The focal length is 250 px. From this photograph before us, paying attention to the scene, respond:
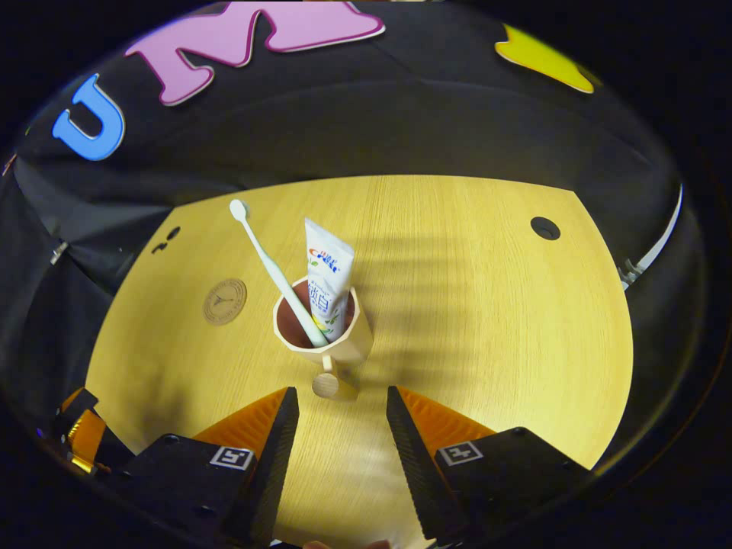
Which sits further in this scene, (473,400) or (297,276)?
(297,276)

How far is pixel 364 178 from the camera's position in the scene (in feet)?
1.50

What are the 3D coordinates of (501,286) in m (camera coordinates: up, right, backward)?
(-0.015, 0.171, -0.274)

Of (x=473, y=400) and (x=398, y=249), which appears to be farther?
(x=398, y=249)

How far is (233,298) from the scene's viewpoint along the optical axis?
35.6cm

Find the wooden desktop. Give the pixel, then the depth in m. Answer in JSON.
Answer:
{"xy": [496, 321], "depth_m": 0.250}

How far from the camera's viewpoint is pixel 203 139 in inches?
12.95

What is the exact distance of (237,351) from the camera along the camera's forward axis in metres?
0.29

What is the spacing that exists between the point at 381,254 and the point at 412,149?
22.4cm

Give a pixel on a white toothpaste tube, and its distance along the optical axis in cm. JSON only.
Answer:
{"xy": [326, 278], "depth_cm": 17.2}

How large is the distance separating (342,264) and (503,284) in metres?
0.22

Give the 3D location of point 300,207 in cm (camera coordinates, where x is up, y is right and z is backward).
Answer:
(15.1, -12.4, -44.8)

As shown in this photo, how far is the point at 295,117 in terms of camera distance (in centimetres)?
30.5

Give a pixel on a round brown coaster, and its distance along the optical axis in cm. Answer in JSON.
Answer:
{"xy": [224, 301], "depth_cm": 35.6}

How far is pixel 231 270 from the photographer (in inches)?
15.54

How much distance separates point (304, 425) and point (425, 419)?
19.3cm

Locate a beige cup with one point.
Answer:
(336, 339)

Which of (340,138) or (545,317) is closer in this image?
(545,317)

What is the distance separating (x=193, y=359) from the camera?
0.982 ft

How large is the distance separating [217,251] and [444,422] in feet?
1.68

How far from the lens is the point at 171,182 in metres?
0.45

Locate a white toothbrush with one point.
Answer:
(270,267)

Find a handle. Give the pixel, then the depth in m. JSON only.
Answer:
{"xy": [328, 380], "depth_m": 0.154}
